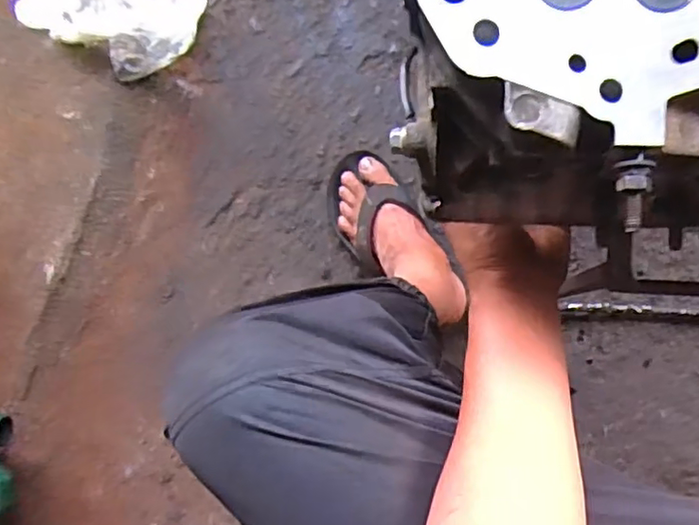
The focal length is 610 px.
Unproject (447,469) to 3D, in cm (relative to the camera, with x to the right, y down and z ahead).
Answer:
(5.5, 11.7, 33.1)

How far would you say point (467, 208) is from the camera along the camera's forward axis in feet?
1.161

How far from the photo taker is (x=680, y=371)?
71.1 cm

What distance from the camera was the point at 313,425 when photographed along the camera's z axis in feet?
1.117

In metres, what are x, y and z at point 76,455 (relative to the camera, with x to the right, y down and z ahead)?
(-0.355, 0.261, 0.868)

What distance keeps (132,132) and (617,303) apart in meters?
0.662

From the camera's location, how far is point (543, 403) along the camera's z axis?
1.079 feet

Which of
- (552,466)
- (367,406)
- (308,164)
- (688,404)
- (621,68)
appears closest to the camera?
(621,68)

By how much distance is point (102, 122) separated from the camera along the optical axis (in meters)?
0.868

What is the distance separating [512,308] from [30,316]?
70.7 centimetres

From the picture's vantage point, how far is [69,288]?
87.4cm

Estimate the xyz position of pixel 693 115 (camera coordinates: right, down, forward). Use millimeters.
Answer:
(150, -64, 250)

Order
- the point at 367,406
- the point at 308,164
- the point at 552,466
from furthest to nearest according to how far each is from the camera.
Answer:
the point at 308,164 > the point at 367,406 > the point at 552,466

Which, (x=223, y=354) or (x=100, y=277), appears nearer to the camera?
(x=223, y=354)

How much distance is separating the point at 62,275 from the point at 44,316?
0.058 m

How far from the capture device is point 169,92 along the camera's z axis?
873 millimetres

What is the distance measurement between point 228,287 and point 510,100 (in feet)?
2.153

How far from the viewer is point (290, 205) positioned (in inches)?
33.39

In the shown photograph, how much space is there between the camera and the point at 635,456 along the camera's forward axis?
72.6cm

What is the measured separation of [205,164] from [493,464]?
26.21 inches

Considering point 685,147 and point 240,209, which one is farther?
point 240,209

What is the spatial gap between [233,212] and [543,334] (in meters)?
0.584

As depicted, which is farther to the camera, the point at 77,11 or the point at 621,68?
the point at 77,11
